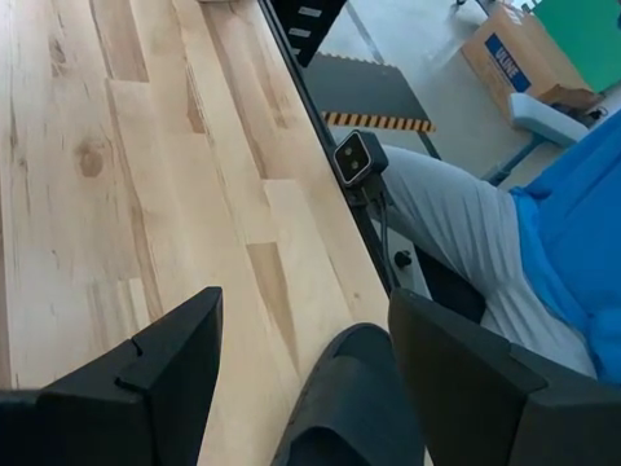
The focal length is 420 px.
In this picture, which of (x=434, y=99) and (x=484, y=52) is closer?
(x=434, y=99)

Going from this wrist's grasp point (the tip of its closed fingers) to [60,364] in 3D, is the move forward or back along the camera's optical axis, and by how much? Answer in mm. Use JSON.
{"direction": "forward", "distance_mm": 145}

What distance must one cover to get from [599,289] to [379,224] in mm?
426

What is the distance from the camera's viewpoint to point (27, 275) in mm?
271

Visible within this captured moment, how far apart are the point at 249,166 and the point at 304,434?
0.828ft

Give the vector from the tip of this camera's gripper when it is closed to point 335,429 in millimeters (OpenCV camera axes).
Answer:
(15, 105, 158)

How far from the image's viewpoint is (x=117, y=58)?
0.408 m

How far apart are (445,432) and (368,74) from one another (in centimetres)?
249.2

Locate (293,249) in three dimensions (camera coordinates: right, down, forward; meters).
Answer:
(-0.017, 0.015, 0.394)

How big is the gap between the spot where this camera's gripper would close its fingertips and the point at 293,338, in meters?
0.248

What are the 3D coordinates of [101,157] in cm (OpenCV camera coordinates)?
(-17.9, -6.5, 34.4)

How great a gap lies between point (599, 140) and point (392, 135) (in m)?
1.593

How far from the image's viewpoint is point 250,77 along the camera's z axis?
49.4 centimetres

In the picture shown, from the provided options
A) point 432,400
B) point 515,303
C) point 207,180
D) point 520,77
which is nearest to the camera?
point 432,400

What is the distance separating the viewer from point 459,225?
80.5 cm

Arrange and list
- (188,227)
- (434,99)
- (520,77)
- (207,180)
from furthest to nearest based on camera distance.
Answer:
1. (520,77)
2. (434,99)
3. (207,180)
4. (188,227)

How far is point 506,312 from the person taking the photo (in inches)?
30.05

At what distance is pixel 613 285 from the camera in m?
0.646

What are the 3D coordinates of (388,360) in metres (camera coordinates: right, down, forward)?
(0.065, 0.107, 0.356)

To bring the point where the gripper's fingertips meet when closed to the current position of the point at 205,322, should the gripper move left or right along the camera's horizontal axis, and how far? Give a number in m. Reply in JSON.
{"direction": "left", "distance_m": 0.022}

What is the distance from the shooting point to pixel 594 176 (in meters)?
0.667

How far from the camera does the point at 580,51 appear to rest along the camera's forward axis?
2.895 m

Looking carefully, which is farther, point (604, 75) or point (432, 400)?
point (604, 75)

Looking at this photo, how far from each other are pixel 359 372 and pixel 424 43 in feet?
10.436

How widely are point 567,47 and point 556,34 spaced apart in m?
0.130

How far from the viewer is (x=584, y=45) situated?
9.419 ft

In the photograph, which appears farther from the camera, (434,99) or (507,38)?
(507,38)
